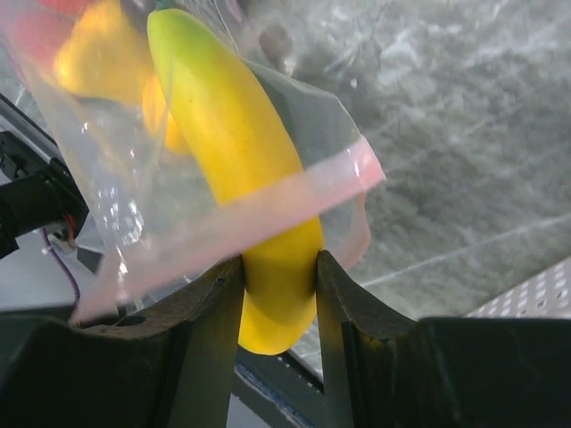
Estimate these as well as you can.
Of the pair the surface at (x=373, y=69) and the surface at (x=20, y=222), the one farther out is the surface at (x=20, y=222).
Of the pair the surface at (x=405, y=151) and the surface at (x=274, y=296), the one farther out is the surface at (x=405, y=151).
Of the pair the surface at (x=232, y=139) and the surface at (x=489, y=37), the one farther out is the surface at (x=489, y=37).
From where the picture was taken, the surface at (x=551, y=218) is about 0.215m away.
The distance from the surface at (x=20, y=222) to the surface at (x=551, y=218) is 0.503m.
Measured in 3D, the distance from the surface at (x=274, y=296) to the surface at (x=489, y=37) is 0.185m.
